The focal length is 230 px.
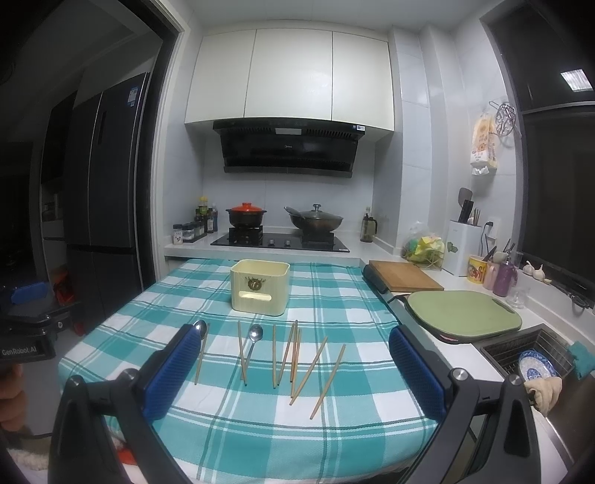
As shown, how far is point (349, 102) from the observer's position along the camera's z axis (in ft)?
3.475

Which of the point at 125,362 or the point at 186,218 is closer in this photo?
the point at 125,362

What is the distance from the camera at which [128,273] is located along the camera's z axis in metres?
1.060

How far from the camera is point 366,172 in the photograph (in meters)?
1.518

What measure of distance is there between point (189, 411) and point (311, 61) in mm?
1607

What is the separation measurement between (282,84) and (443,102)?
0.903 meters

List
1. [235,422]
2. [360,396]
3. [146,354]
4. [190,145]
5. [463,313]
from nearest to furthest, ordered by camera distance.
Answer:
[235,422] < [360,396] < [146,354] < [463,313] < [190,145]

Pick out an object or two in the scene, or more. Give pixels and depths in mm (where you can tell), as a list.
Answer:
- wooden cutting board [405,281]: 719 mm
- cream utensil box [259,286]: 617 mm
- sink [504,355]
- teal checked tablecloth [260,428]: 278 mm

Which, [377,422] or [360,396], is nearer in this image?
[377,422]

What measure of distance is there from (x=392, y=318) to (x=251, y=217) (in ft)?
3.107

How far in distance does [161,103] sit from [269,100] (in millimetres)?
596

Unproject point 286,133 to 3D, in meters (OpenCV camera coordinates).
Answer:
(-0.041, -0.749, 1.238)

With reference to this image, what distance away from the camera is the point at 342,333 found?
562 mm

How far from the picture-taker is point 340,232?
163.9 centimetres

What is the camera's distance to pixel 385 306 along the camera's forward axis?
71.0 centimetres

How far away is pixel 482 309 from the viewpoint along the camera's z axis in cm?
50.8

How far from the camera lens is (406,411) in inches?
11.73

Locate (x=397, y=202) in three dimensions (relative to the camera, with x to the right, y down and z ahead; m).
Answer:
(0.569, -0.302, 1.134)
